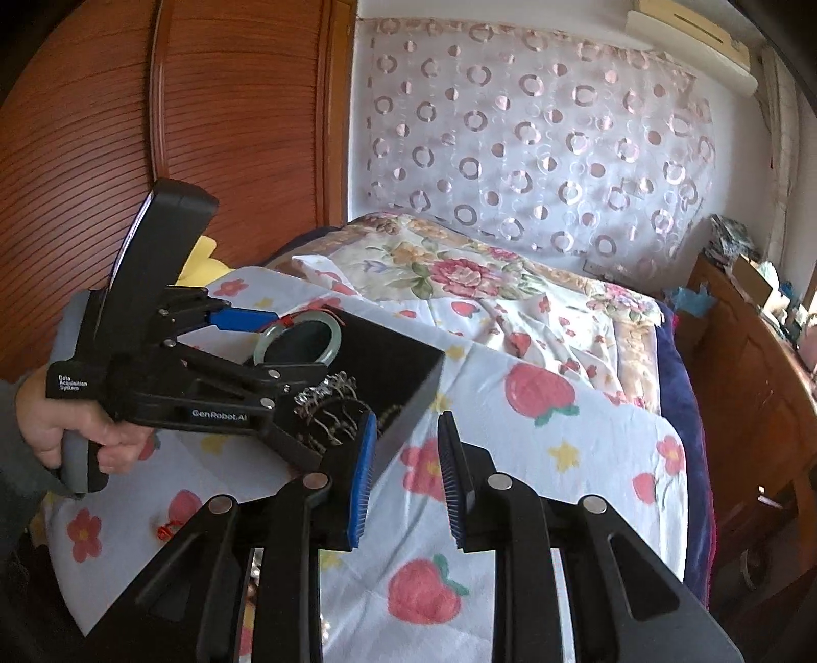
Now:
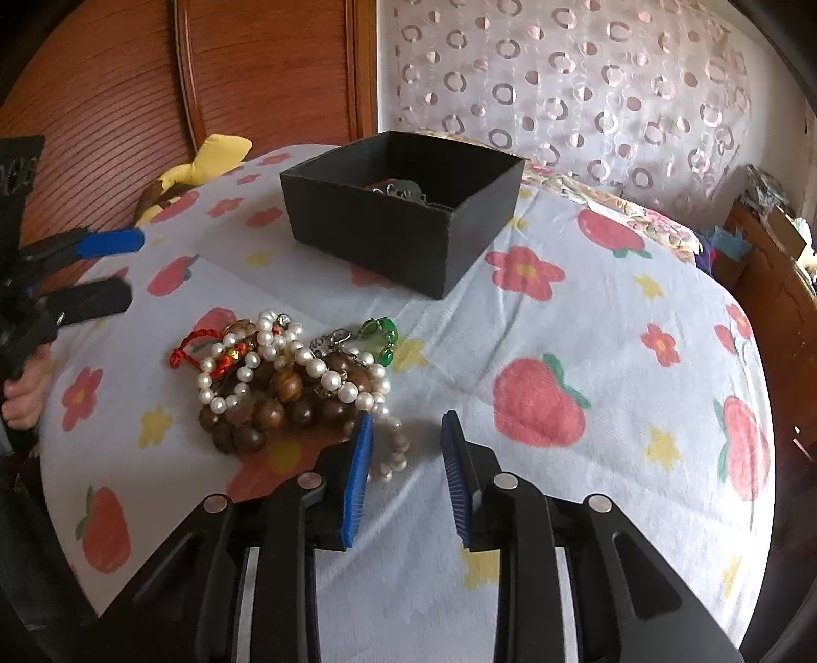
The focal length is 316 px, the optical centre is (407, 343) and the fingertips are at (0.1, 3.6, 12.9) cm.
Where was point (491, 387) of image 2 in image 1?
[387, 584]
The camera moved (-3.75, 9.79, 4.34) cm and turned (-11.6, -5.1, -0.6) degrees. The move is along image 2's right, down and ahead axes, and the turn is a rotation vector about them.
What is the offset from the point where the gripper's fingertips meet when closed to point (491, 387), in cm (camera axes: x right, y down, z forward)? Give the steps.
Same point in image 1: (387, 584)
Lens distortion: too large to triangulate
Depth ~ 14.2 cm
Right of the camera = (x - centre x) * depth / focal length = (491 - 407) * 14.2 / 316 = 3.8 cm
Down from the camera = (y - centre y) * depth / focal length = (387 - 343) * 14.2 / 316 = 2.0 cm
From the fingertips = (right, down, depth) - fingertips = (3.8, 2.0, 14.2) - (0.1, 3.6, 12.9) = (3.7, -1.6, 1.3) cm
Is that point where the fingertips would close? no
